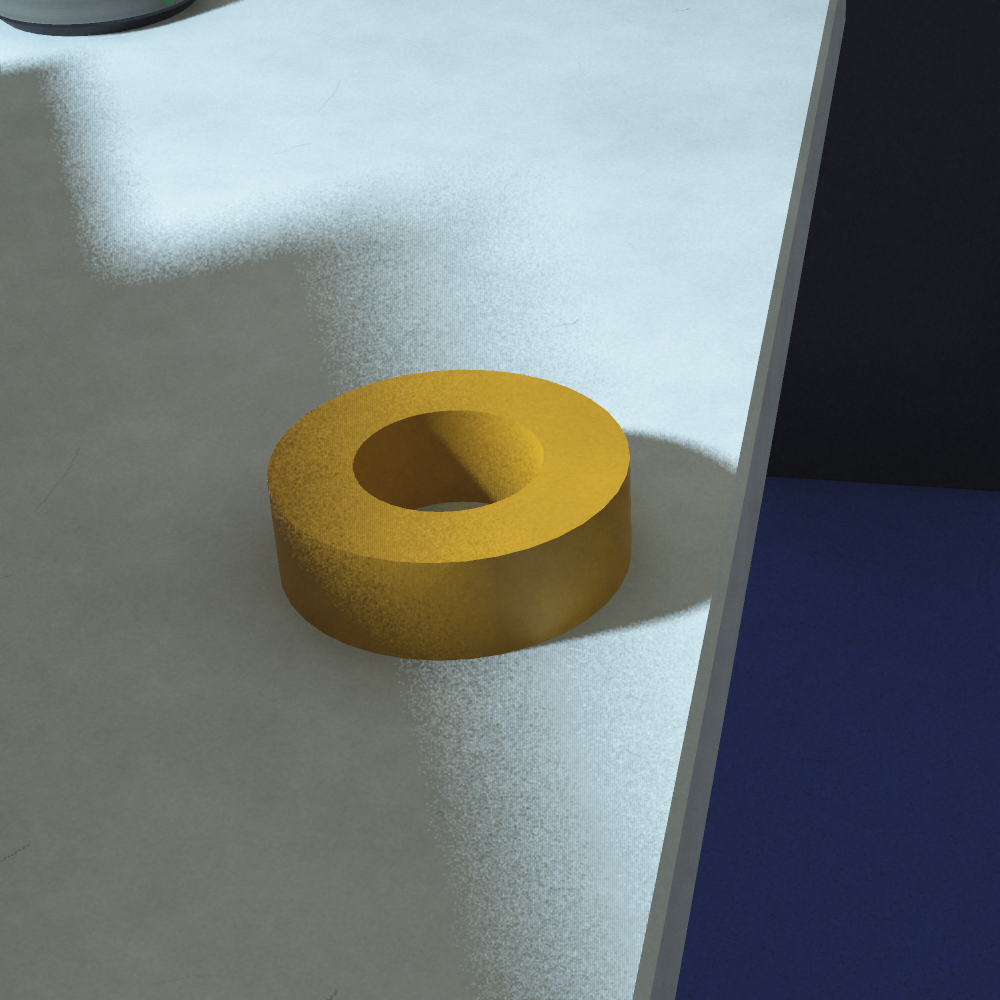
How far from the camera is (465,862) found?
0.284m

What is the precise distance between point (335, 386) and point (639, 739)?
0.123 metres

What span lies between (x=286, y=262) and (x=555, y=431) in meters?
0.124

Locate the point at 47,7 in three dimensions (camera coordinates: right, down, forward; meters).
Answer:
(-0.127, -0.138, 0.567)

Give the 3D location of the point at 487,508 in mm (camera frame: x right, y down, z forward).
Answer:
(-2, 1, 324)

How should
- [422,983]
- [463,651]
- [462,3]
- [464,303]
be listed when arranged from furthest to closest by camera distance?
[462,3] → [464,303] → [463,651] → [422,983]

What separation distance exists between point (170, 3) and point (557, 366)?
23.5 cm

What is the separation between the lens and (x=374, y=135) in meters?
0.503

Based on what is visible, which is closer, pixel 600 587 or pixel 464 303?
pixel 600 587

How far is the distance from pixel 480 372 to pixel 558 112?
0.549ft

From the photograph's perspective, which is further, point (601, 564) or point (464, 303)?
point (464, 303)

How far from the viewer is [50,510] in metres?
0.366

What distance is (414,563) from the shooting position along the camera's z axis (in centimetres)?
31.3

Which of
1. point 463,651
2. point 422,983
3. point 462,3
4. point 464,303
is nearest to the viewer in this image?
point 422,983

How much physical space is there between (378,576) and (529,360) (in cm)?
9.9

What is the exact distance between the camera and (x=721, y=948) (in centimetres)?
131.8

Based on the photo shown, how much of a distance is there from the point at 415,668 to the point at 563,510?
3.5 cm

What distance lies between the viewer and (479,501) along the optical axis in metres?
0.361

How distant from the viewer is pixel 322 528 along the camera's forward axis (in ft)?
1.056

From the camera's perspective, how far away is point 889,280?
1.660 meters

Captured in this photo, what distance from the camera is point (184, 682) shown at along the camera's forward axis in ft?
1.054

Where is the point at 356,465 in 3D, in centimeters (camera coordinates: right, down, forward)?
(-2.4, -0.6, 34.1)
